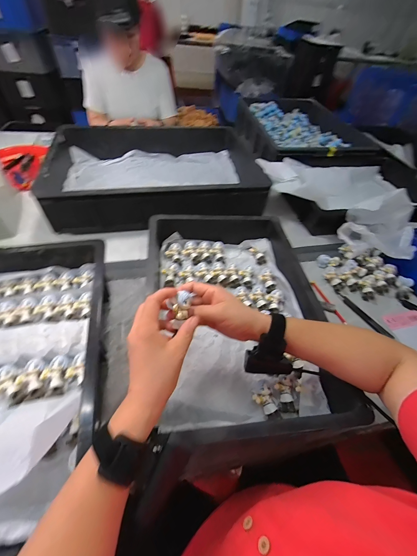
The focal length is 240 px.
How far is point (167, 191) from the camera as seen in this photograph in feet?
1.967

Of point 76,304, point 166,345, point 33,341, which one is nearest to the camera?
point 166,345

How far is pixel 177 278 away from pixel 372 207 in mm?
478

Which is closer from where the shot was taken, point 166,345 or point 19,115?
point 166,345

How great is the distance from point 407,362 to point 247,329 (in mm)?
195

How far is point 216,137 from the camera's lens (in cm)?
82.2

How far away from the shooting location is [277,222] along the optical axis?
567mm

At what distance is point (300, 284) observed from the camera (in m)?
0.478

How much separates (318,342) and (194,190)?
458 mm

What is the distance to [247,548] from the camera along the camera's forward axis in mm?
225

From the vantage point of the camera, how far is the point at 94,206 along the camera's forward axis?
57.0 cm

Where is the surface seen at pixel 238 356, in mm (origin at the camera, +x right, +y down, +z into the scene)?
(55, 144, 436)

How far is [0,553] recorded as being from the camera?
0.222 m

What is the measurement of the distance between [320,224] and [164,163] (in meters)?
0.551

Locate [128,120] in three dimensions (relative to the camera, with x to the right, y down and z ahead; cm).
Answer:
(-31.8, -62.0, 93.3)

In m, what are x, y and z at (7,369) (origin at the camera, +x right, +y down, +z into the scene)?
(-0.304, 0.140, 0.358)

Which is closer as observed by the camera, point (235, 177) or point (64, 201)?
point (64, 201)

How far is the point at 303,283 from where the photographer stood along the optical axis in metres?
0.470

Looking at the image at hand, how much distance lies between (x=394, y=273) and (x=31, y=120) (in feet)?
7.798

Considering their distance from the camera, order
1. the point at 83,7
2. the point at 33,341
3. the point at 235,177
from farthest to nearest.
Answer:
the point at 83,7
the point at 235,177
the point at 33,341

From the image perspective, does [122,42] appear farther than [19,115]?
No

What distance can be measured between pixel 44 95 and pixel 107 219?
1.821m

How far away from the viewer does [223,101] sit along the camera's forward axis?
69.75 inches
